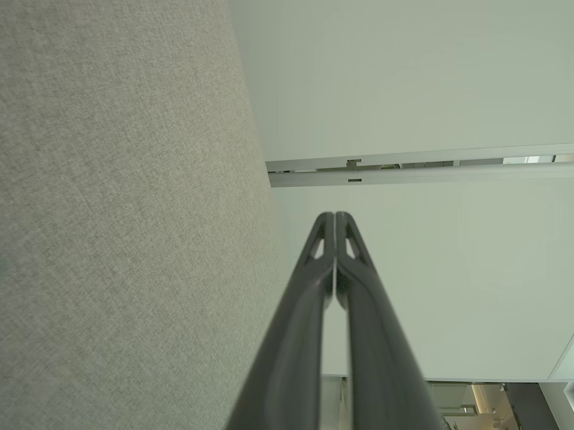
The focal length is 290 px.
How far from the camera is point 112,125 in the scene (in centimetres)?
18.6

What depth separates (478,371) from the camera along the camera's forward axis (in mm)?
990

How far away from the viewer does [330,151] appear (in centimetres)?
69.8

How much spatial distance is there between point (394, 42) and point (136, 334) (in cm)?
62.3

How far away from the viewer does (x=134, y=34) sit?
203 mm

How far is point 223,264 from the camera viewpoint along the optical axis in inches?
11.86

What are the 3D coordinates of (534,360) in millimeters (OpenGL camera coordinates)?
(866, -519, -903)

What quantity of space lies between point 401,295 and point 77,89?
0.933m

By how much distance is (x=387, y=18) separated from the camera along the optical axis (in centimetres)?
52.1

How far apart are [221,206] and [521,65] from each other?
2.085 feet

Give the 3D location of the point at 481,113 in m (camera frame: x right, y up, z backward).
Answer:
(0.419, 0.219, -0.564)

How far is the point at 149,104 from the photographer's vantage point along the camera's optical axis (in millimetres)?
215

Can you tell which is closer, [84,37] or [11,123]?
[11,123]

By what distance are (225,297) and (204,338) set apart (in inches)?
1.78

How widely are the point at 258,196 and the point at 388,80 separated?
1.320 feet

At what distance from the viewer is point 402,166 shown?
2.245 ft

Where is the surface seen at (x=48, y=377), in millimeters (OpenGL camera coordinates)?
(-115, -79, -152)

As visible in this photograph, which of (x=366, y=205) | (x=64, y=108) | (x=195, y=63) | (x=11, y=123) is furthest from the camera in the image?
(x=366, y=205)

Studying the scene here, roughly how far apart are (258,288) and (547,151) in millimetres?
691

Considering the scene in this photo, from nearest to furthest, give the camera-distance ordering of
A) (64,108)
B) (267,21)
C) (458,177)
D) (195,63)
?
(64,108) < (195,63) < (267,21) < (458,177)

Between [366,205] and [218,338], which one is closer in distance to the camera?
[218,338]

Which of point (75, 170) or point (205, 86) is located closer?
point (75, 170)

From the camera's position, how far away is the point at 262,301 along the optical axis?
388mm
